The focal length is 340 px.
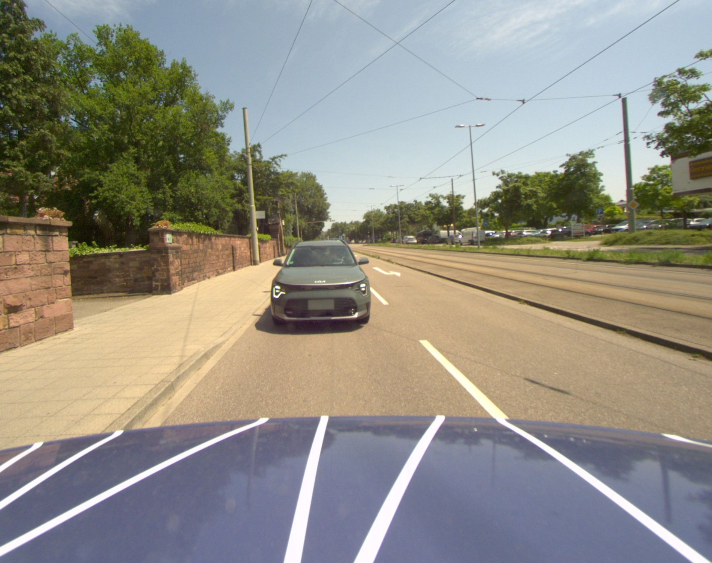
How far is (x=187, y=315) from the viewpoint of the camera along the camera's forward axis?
25.7 feet

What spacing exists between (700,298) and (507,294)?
3.60 meters

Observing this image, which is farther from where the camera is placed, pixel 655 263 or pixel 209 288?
pixel 655 263

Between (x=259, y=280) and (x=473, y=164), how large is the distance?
21144 millimetres

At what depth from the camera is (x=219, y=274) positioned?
1535 centimetres

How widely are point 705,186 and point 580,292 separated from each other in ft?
92.9

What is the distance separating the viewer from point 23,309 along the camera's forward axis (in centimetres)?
486

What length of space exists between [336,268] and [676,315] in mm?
6247

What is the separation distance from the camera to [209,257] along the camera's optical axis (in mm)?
14138

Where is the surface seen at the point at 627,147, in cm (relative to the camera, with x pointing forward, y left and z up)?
(2549, -1916, 967)

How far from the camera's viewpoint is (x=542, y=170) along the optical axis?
7529 centimetres

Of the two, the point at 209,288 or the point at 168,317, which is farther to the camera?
the point at 209,288

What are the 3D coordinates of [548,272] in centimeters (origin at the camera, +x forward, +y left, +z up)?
(1343, -700, 39)

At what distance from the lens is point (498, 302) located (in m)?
8.96

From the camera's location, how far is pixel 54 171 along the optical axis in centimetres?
1212

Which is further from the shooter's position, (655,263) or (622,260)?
(622,260)

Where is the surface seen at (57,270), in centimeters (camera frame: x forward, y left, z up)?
(549, 519, 17)

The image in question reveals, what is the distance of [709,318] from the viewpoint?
6466 millimetres

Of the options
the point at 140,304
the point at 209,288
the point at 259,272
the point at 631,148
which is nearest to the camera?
the point at 140,304

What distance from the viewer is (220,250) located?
51.7ft

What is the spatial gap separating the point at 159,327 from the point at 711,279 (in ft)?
45.8

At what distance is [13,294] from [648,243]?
102ft

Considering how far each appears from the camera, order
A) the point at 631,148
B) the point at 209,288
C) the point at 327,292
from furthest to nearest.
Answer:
the point at 631,148 > the point at 209,288 > the point at 327,292
